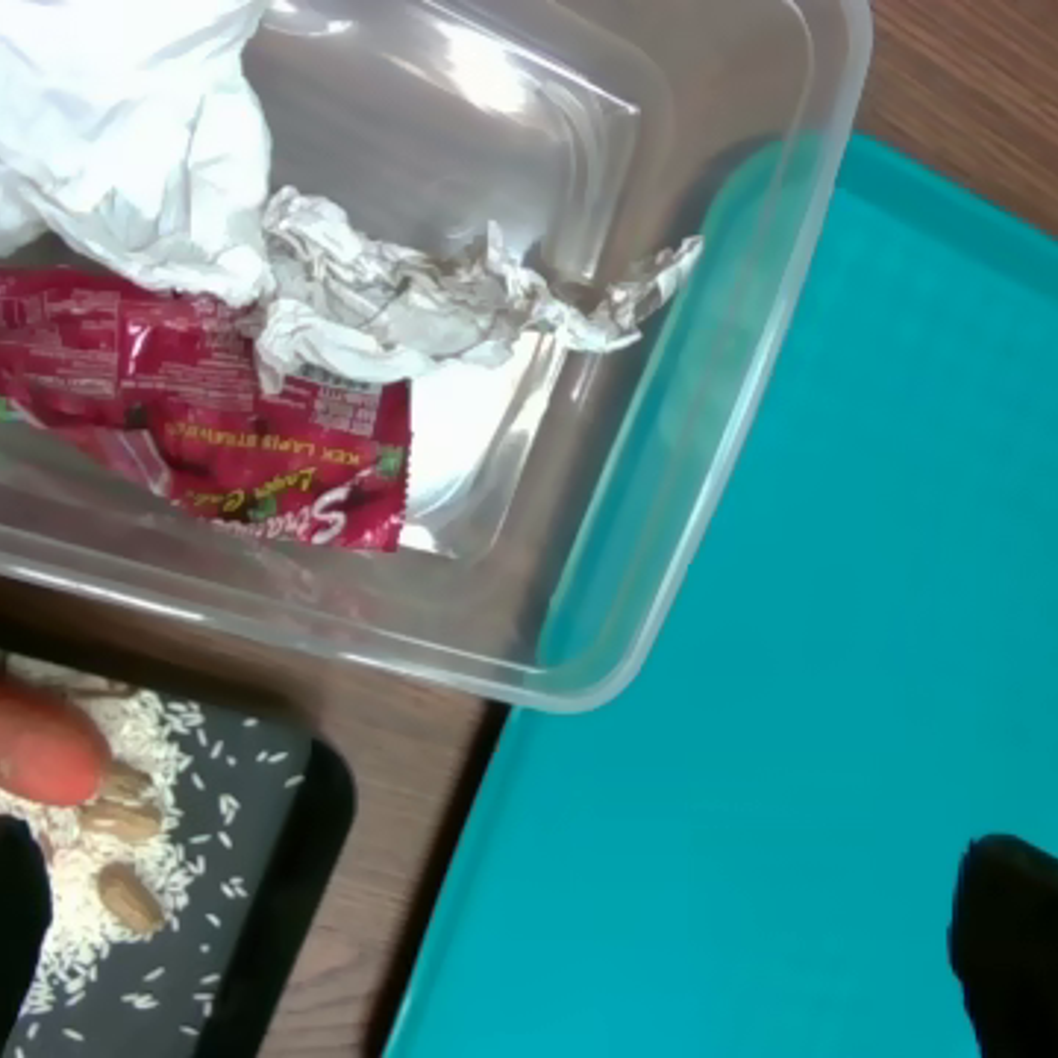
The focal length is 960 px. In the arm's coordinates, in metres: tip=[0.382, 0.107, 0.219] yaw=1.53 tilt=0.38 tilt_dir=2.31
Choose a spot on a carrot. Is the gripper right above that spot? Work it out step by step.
Carrot: pixel (13, 733)
Where the gripper would land: (320, 534)
Gap right in the image ~ -0.086 m
Gap up in the image ~ -0.057 m
Image right, in the arm's axes = (cos(yaw), sin(yaw)) = (cos(1.53), sin(1.53)) = (0.041, 0.999)
Image up, in the arm's axes = (-sin(yaw), cos(yaw)) = (-0.999, 0.041)
Move = gap right * image right + gap up * image up = -0.086 * (0.041, 0.999) + (-0.057) * (-0.999, 0.041) = (0.053, -0.088) m
Target = tip + move = (0.382, 0.107) + (0.053, -0.088) = (0.435, 0.019) m
Length of the move = sqrt(0.053**2 + (-0.088)**2) = 0.103 m
Lined up (within 0.02 m)? 0.103 >= 0.02, so no
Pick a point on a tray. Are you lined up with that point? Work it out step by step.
Tray: pixel (1012, 498)
Where the gripper would land: (320, 534)
Gap right in the image ~ 0.276 m
Gap up in the image ~ -0.006 m, after correcting for the viewing angle (in raw pixels, the point is above the landing spot)
Image right, in the arm's axes = (cos(yaw), sin(yaw)) = (cos(1.53), sin(1.53)) = (0.041, 0.999)
Image up, in the arm's axes = (-sin(yaw), cos(yaw)) = (-0.999, 0.041)
Move = gap right * image right + gap up * image up = 0.276 * (0.041, 0.999) + (-0.006) * (-0.999, 0.041) = (0.017, 0.275) m
Target = tip + move = (0.382, 0.107) + (0.017, 0.275) = (0.399, 0.382) m
Length of the move = sqrt(0.017**2 + 0.275**2) = 0.276 m
Lined up (within 0.02 m)? 0.276 >= 0.02, so no
